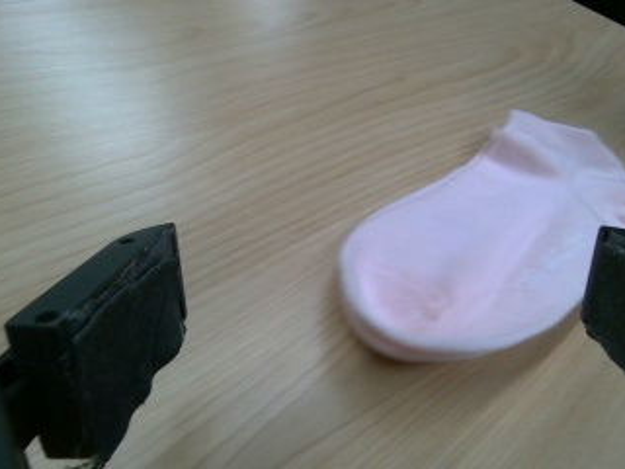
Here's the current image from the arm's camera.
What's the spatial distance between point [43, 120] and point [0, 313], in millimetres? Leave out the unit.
96
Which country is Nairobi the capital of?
Kenya
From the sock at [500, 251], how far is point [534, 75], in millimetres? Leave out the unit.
206
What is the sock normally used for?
It is worn on the foot to keep it warm and comfortable inside a shoe.
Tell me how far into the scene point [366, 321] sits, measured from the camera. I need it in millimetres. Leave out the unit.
138
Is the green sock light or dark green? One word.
Pink
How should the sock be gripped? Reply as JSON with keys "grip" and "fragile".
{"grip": "pinch a fold of the fabric and lift", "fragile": false}
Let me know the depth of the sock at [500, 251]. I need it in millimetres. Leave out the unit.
169
